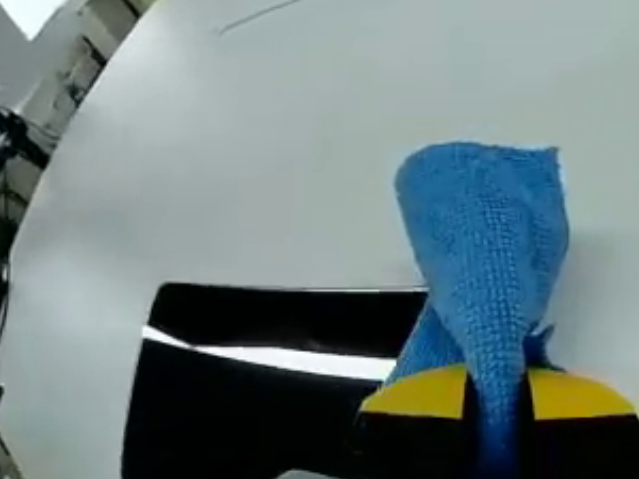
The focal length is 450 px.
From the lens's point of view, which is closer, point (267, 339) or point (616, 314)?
point (616, 314)

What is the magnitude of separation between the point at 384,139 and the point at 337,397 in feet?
0.478

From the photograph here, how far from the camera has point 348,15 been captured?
1.150 ft

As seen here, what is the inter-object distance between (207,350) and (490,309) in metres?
0.195

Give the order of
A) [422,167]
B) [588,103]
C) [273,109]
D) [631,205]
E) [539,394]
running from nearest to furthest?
1. [539,394]
2. [422,167]
3. [631,205]
4. [588,103]
5. [273,109]

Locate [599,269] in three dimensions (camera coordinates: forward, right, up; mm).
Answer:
(154, 110, -15)

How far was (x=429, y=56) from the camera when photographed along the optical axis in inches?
10.59

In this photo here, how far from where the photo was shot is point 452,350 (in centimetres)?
11.4

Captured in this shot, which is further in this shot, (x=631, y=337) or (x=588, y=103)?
(x=588, y=103)

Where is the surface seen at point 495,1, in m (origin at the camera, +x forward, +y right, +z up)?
(0.261, 0.114, 0.166)

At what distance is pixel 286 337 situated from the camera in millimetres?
226

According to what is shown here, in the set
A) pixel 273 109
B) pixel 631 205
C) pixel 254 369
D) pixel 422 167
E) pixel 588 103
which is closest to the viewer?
pixel 422 167

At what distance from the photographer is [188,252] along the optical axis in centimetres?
31.4

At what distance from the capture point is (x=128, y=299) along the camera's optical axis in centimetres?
34.0

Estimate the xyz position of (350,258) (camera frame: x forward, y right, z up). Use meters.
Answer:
(0.229, 0.016, -0.010)

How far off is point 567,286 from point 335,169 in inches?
5.97

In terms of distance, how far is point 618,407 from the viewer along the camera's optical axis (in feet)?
0.240

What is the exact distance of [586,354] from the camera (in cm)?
14.5

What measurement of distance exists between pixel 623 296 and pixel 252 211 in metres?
0.221

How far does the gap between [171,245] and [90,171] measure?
0.292 metres

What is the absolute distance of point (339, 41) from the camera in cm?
33.5

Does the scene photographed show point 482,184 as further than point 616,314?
No

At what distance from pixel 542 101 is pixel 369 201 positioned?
107 mm
